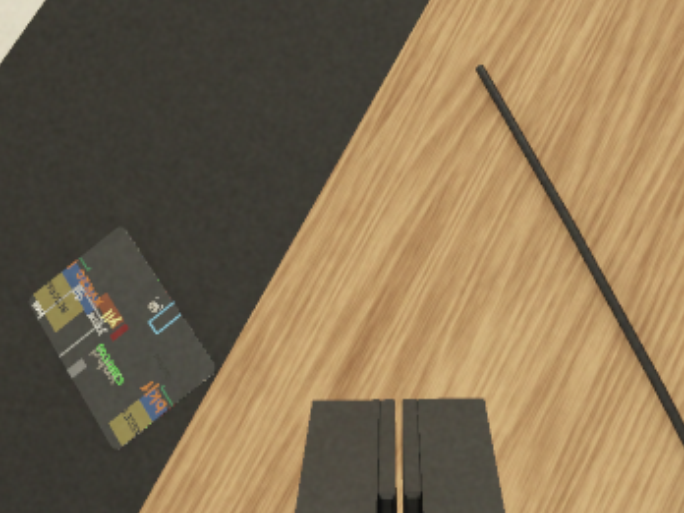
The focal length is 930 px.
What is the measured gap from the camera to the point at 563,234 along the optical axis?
36.2 centimetres

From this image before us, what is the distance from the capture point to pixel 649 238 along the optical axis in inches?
13.83

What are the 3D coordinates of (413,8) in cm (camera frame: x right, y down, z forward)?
(3.2, -11.1, 41.9)

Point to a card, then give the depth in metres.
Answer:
(120, 337), 0.407 metres

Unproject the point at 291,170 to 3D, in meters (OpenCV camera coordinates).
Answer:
(-0.022, -0.038, 0.410)

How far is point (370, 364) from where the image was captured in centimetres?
36.9

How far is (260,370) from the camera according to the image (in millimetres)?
382

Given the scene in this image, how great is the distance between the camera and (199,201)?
1.373 feet

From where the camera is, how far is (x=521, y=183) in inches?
14.75

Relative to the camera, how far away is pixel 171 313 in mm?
403

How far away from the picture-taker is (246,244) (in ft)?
1.33
